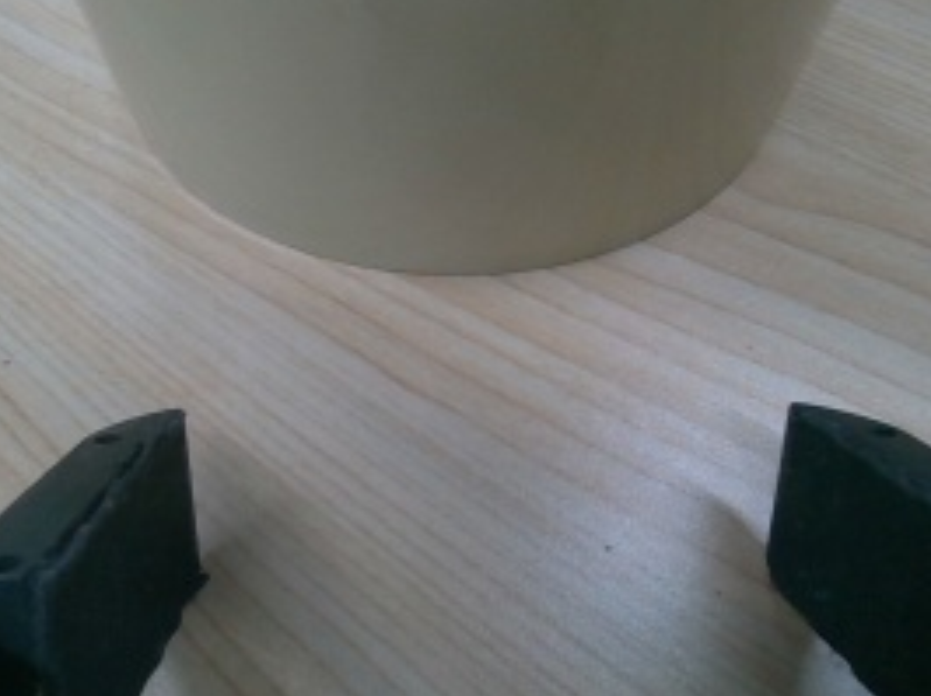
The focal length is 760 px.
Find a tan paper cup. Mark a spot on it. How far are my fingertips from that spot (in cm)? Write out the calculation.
Where the fingertips would meet: pixel (478, 439), depth ≈ 11.2 cm
Tan paper cup: pixel (428, 124), depth ≈ 10.0 cm
Forward = object depth - fingertip depth = 10.0 - 11.2 = -1.2 cm
Right of the fingertips ≈ -0.7 cm
Down from the fingertips ≈ -4.2 cm
Total distance = √(forward² + right² + down²) = √((-1.2)² + (-0.7)² + (-4.2)²) = 4.4 cm
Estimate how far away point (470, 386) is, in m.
0.116
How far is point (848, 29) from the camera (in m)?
0.158
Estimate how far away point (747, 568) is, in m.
0.102
